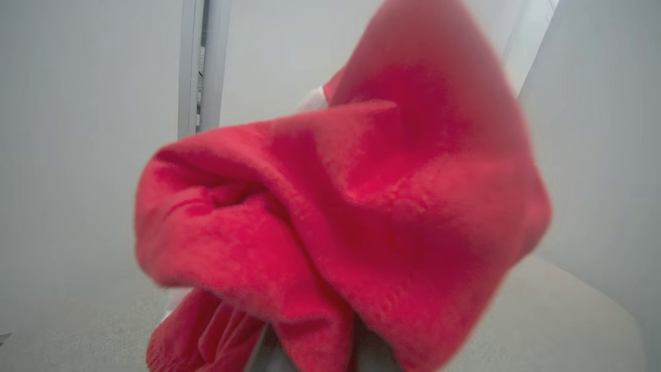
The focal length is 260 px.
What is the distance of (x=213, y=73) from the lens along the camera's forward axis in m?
0.49

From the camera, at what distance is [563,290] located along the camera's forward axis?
0.54m

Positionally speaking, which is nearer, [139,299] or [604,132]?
[139,299]

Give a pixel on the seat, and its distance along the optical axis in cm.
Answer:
[578,320], 45.5 cm

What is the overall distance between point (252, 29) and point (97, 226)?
1.607 feet

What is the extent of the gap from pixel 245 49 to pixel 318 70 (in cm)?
18.3

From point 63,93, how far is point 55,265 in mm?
332

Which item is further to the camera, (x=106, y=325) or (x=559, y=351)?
(x=559, y=351)

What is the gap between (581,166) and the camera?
2.246 ft

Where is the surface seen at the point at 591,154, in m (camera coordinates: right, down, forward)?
(0.701, -0.079, 0.653)

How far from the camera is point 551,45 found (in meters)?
0.71

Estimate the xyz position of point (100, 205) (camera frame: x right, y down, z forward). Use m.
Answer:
(-0.430, 0.041, 0.474)

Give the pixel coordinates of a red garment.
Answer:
(350, 222)

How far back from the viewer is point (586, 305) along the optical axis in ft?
1.65

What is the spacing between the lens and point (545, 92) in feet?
2.42

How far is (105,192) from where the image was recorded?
0.47 metres

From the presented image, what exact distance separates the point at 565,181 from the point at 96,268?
121.0cm

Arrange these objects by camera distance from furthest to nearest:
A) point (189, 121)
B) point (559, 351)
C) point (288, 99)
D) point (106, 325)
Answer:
1. point (288, 99)
2. point (189, 121)
3. point (559, 351)
4. point (106, 325)

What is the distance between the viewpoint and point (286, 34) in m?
0.54
